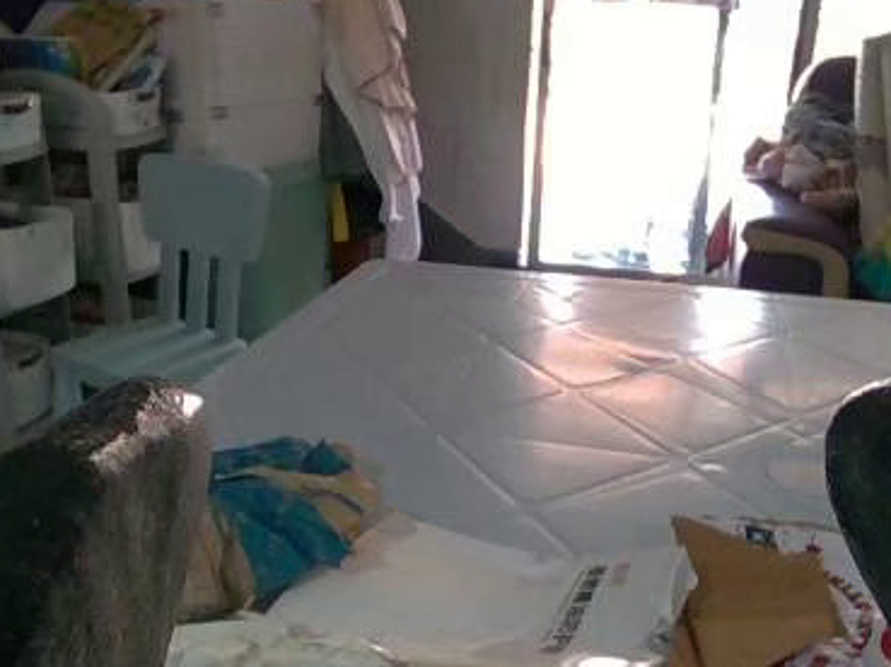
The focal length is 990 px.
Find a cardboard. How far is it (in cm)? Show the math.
Position in the image: (756, 610)
Opposite edges: (687, 601), (834, 608)
Apparent size = √((834 - 687)² + (608 - 601)²) = 147 px
Physical size ≈ 5.6 cm
Distance = focal length · physical size / apparent size = 990 · 5.6 / 147 = 37.7 cm
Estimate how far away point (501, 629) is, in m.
0.373
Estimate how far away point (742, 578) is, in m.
0.402
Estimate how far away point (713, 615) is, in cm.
38.2
